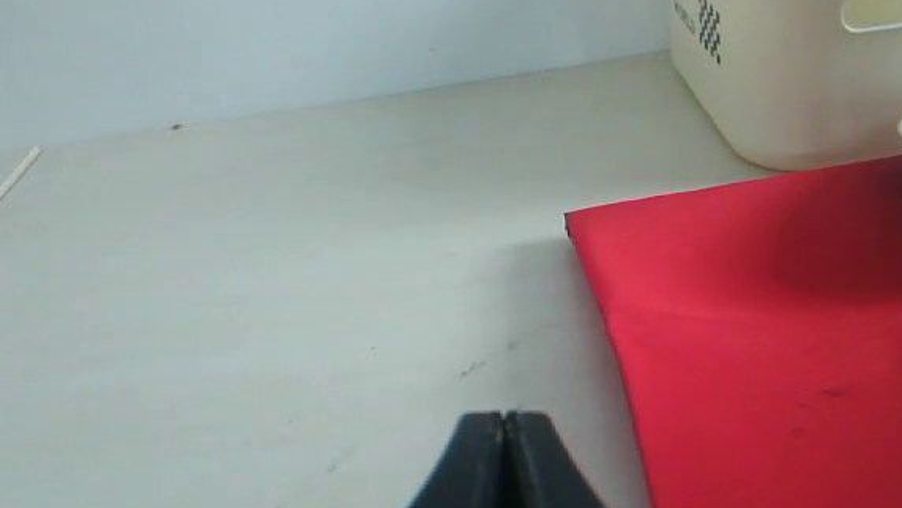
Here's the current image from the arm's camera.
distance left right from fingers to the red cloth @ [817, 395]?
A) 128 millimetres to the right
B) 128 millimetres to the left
A
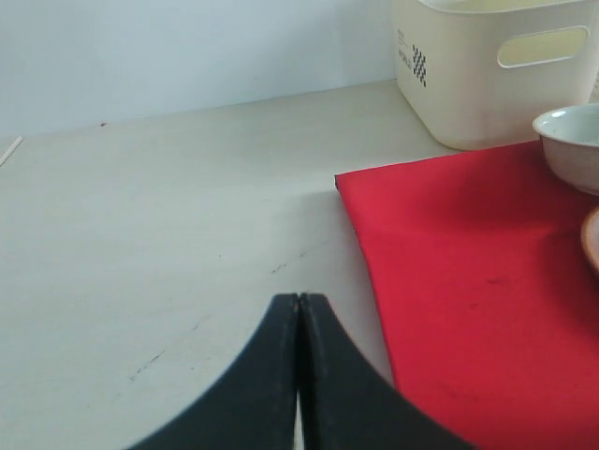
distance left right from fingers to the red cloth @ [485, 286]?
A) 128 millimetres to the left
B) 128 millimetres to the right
B
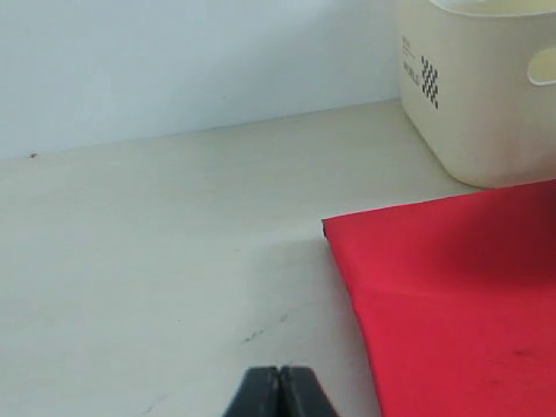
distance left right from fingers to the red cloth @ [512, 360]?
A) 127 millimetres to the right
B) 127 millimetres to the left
A
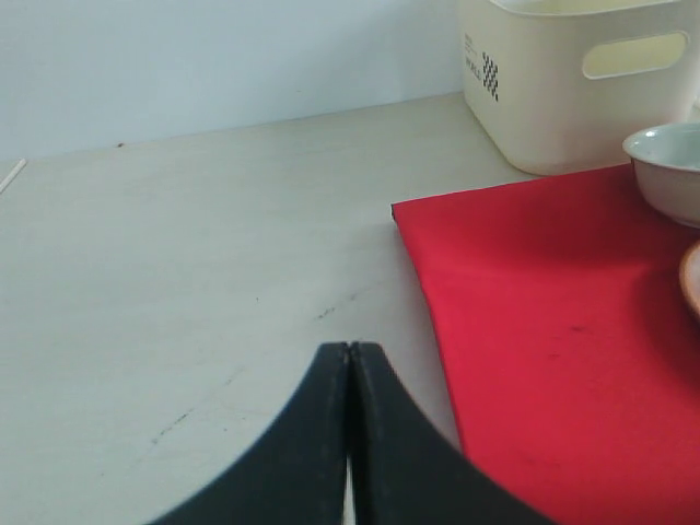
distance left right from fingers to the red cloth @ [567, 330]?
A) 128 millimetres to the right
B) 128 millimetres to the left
A
